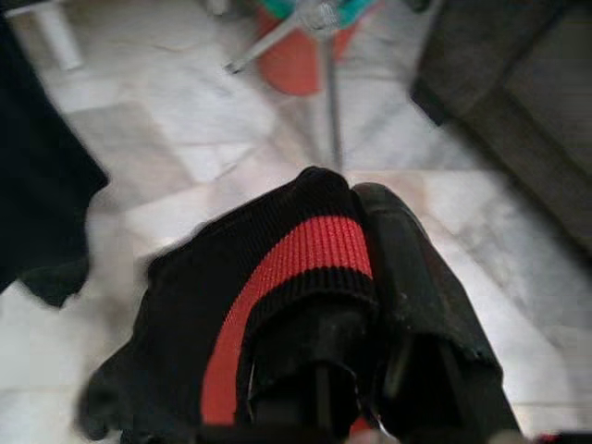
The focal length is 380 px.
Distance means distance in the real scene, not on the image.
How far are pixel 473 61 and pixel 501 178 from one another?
314mm

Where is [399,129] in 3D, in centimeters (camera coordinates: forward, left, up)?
(94.1, -25.4, 22.2)

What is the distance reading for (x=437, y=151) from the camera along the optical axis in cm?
94.2

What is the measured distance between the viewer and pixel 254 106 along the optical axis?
87.3 centimetres

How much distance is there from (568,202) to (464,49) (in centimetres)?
39.3

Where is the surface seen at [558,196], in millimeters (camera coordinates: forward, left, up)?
(809, -562, 46)

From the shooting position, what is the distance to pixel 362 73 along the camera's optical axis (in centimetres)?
98.5

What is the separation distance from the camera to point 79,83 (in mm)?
803

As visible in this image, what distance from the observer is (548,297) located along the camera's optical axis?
33.65 inches

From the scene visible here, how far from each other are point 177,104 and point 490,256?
789 mm

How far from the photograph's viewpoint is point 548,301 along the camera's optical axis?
33.56 inches

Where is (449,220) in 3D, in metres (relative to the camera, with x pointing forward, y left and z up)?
(0.870, -0.351, -0.007)

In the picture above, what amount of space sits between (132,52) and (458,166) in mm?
821

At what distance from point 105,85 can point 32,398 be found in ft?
2.01

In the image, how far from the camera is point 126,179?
2.482 ft

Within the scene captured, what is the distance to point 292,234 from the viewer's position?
67 millimetres

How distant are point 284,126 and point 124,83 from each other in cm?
36.4

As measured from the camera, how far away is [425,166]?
91.2 cm
